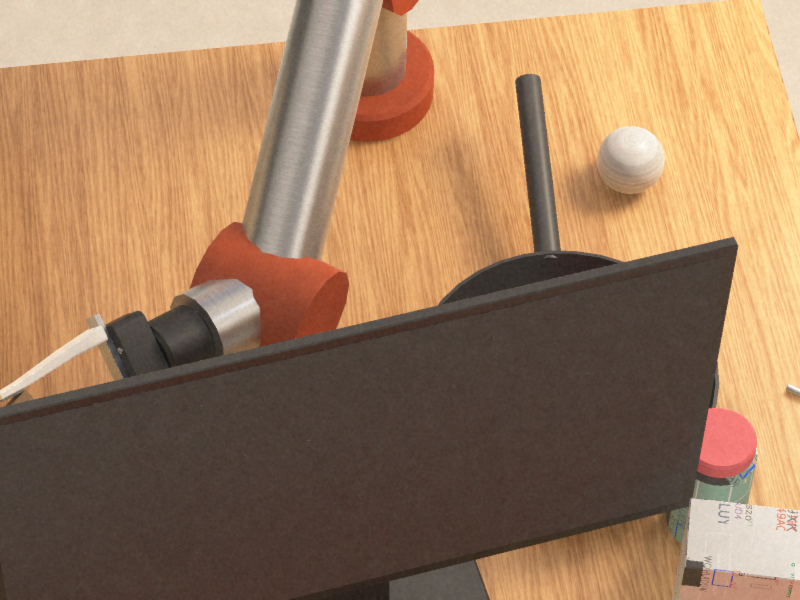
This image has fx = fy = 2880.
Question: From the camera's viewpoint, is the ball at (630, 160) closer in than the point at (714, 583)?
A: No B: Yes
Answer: A

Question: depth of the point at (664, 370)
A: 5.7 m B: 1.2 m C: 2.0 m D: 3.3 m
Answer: C

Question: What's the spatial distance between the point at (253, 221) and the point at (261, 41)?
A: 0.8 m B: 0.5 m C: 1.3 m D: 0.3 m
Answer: C

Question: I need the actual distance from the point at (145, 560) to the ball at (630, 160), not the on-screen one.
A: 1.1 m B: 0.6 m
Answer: B

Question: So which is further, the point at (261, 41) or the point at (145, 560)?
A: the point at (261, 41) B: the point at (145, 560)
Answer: A

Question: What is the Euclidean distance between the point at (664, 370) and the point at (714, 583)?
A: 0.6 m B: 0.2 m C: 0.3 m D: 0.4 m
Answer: B

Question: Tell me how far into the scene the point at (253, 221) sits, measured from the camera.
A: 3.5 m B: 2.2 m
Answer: B

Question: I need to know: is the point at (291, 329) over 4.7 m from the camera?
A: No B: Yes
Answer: A

